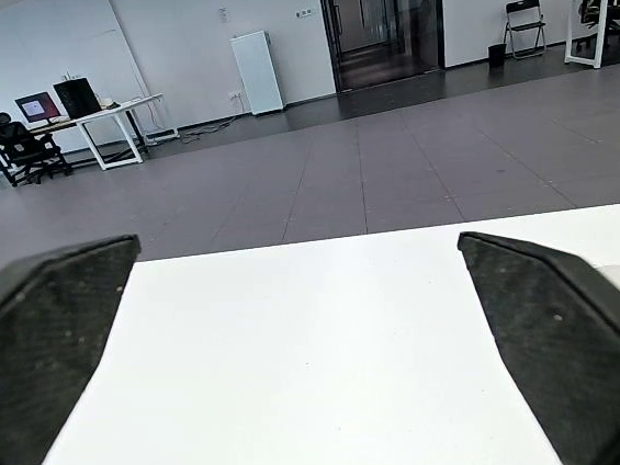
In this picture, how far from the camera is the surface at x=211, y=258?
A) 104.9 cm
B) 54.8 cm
B
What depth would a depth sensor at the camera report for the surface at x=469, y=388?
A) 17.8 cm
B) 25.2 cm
B
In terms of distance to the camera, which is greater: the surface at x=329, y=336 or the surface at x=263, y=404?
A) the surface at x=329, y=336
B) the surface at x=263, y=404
A
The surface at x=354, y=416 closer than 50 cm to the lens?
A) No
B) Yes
B
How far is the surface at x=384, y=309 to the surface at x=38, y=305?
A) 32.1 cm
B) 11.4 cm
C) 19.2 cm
A
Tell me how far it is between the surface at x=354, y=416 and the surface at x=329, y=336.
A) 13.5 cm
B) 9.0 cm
B
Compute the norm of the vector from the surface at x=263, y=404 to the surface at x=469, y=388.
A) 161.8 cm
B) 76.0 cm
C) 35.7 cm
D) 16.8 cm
D
